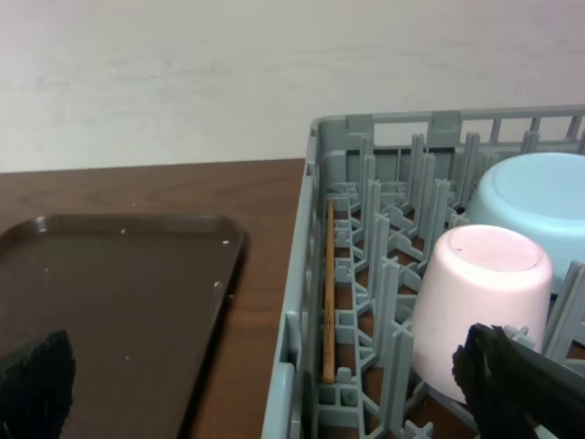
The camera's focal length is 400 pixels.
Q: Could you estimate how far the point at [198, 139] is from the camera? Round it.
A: 61 cm
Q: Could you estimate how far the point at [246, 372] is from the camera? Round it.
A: 29 cm
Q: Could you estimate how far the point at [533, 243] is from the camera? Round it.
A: 23 cm
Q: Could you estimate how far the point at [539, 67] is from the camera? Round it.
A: 54 cm
